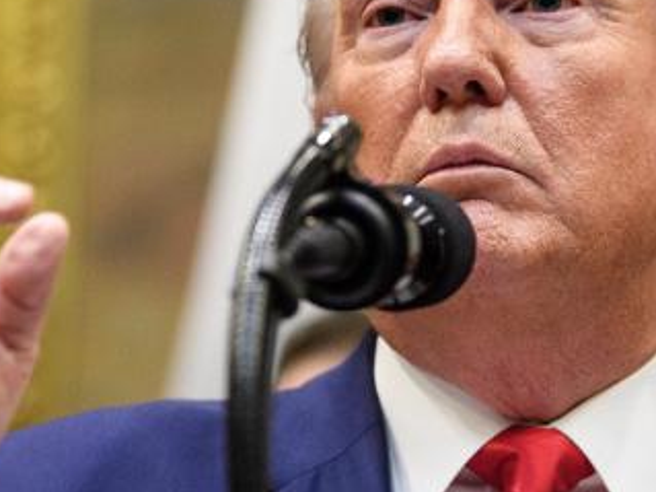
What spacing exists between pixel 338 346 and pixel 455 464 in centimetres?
194

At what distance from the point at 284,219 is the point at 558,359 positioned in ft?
3.71

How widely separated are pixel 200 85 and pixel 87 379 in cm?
97

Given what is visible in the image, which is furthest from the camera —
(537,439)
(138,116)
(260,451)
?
(138,116)

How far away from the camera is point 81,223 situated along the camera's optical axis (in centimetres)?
697

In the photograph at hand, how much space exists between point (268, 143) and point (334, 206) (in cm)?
378

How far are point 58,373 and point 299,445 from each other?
13.0 ft

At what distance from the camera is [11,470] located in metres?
3.00

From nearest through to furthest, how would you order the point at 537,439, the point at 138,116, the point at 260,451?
1. the point at 260,451
2. the point at 537,439
3. the point at 138,116

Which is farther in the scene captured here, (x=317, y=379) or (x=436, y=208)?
(x=317, y=379)

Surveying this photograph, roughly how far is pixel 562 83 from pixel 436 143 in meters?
0.20

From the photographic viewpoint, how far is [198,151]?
23.3 feet

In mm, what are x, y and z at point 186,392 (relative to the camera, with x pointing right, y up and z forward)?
(-370, -381, 5976)

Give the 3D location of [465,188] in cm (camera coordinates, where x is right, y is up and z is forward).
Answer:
(18, 7, 293)

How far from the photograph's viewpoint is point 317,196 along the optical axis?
206 centimetres

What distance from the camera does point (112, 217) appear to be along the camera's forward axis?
704cm

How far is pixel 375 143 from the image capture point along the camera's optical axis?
121 inches

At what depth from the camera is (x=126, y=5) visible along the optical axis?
6.97 m

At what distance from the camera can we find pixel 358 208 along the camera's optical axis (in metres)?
2.07

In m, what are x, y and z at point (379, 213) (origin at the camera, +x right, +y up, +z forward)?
(0.05, 0.03, 2.08)

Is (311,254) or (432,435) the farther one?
(432,435)

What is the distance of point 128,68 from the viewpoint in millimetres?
7006
